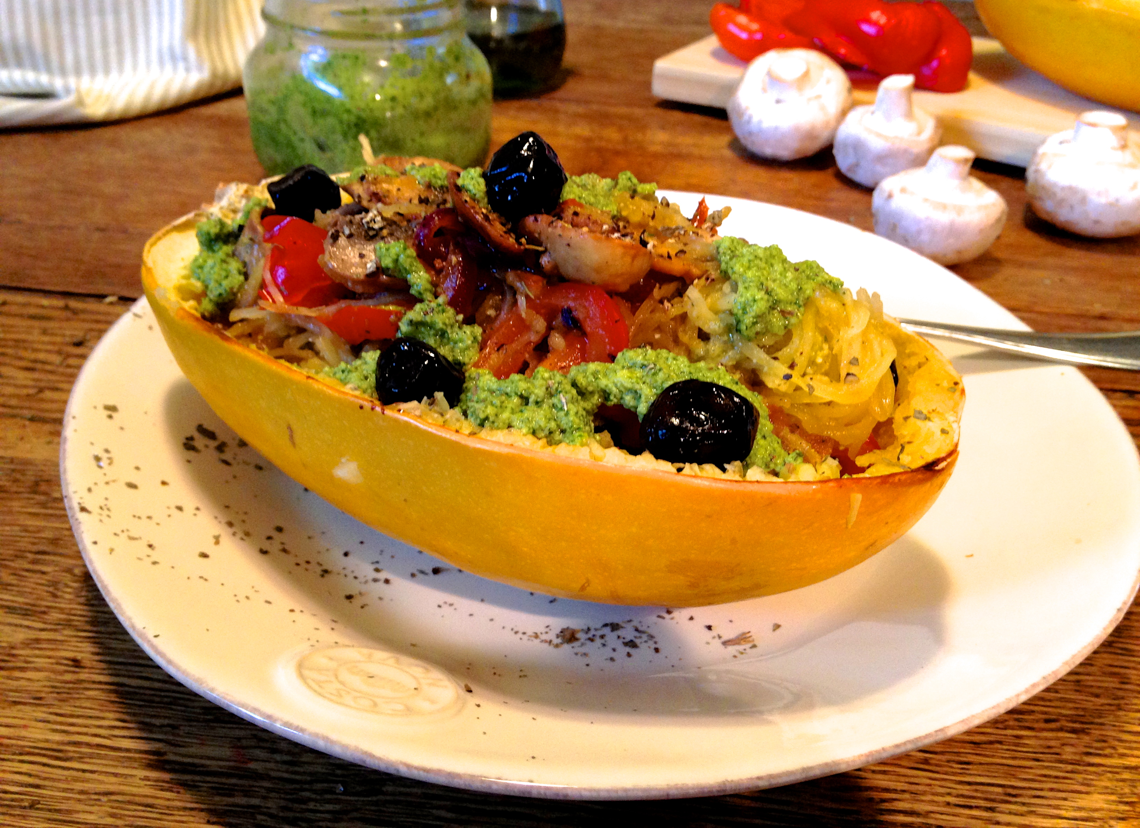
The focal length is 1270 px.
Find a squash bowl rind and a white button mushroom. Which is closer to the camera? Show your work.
Squash bowl rind: at (536, 489), depth: about 27.6 cm
White button mushroom: at (940, 208), depth: about 46.0 cm
Compare the depths: 27.6 < 46.0
Closer to the camera: squash bowl rind
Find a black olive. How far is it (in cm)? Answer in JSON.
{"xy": [699, 424], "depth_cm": 27.0}
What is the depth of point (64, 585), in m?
0.318
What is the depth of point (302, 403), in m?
0.300
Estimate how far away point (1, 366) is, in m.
0.398
